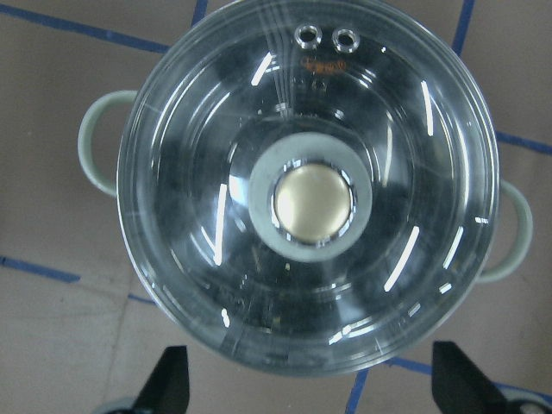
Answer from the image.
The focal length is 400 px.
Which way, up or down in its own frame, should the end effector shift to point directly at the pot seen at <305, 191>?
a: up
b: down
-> a
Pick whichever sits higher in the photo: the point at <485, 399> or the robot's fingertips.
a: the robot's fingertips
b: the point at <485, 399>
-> a
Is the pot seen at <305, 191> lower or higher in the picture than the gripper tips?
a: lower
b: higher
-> b
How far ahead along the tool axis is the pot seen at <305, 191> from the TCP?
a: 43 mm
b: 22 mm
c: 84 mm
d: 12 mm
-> a
